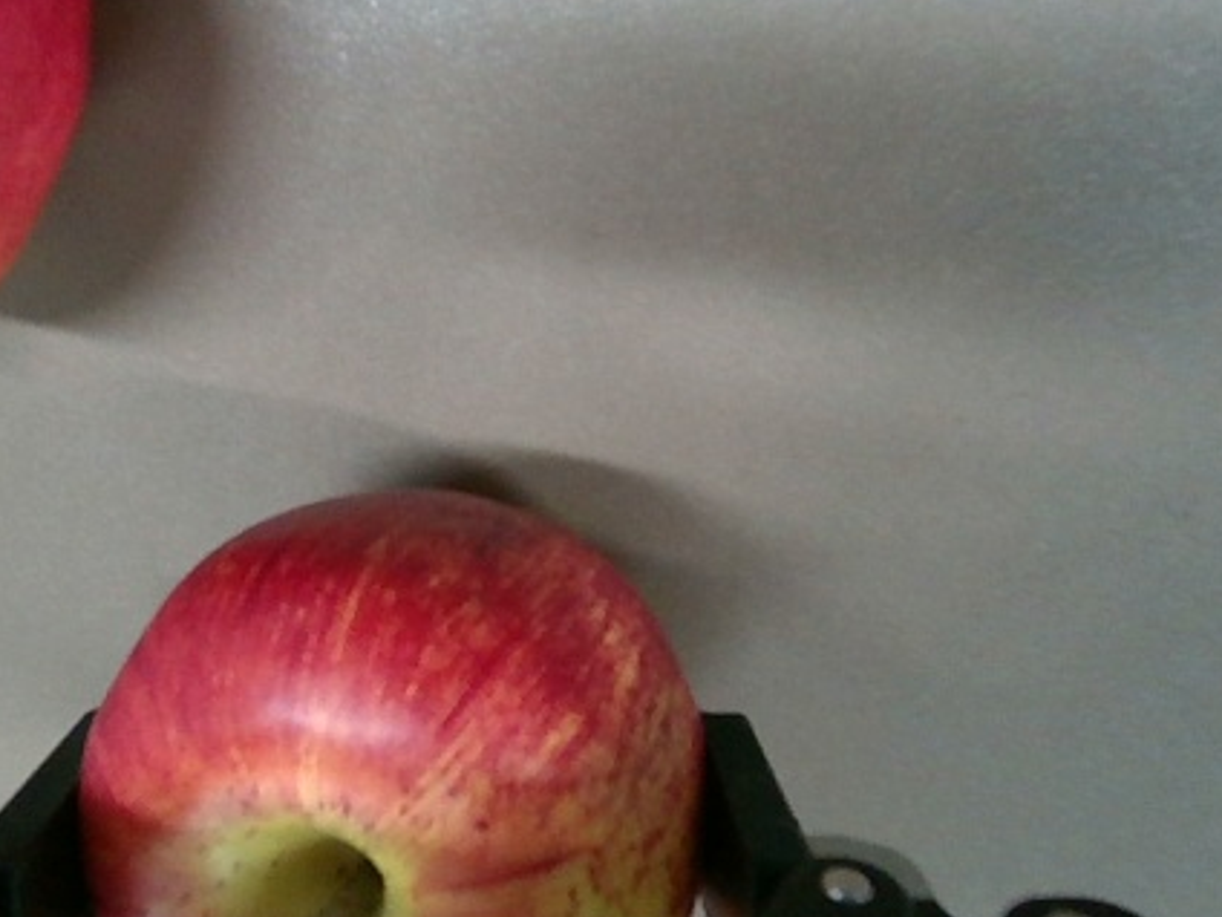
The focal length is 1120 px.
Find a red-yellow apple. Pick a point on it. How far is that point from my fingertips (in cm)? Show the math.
Where the fingertips would meet: at (414, 789), depth: about 16.4 cm
Red-yellow apple: at (390, 794), depth: about 11.2 cm
Ahead = object depth - fingertip depth = 11.2 - 16.4 = -5.2 cm
Right of the fingertips: about 0.1 cm
Down from the fingertips: about -1.9 cm
Total distance = sqrt(ahead^2 + right^2 + down^2) = sqrt((-5.2)^2 + 0.1^2 + (-1.9)^2) = 5.5 cm
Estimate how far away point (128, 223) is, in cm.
16.5
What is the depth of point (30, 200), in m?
0.13
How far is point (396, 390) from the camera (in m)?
0.16
